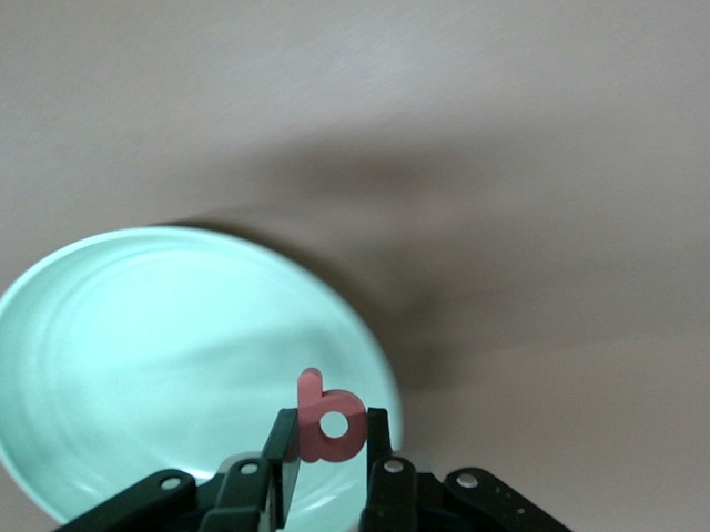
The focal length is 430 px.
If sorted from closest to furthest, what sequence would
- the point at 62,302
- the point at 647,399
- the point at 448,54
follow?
1. the point at 448,54
2. the point at 62,302
3. the point at 647,399

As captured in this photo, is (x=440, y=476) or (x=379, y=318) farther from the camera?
(x=440, y=476)

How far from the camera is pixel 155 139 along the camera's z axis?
18.7 cm

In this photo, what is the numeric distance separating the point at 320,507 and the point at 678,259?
0.222m

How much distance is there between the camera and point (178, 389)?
0.224m

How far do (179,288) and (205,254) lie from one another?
0.024 metres

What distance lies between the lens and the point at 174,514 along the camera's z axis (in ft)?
0.340

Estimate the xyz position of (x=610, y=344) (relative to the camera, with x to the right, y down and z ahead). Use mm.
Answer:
(128, 37, 217)

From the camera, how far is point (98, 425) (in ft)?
0.751

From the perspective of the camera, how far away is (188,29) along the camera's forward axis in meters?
0.173

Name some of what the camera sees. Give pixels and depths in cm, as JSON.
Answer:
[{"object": "green plate", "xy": [145, 355], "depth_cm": 21.7}]

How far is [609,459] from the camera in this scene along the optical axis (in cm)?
24.0

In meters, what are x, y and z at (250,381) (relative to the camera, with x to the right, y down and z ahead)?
(-0.056, 0.057, 0.221)

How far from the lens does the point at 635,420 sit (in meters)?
0.232

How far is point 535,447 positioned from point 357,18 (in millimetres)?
233

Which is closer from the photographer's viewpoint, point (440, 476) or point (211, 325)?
point (211, 325)

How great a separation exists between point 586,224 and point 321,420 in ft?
0.482

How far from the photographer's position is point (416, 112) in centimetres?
18.3
